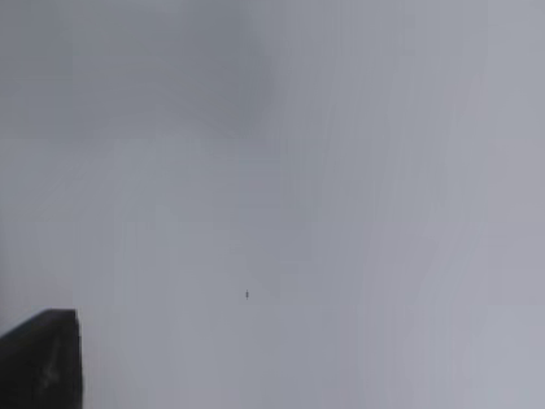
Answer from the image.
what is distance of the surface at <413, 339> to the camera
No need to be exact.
31 cm

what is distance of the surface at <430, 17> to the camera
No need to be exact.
31 cm

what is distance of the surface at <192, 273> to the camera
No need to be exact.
32 cm

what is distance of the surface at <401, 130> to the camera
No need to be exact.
31 cm

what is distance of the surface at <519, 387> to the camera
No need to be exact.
31 cm

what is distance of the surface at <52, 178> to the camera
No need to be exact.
32 cm

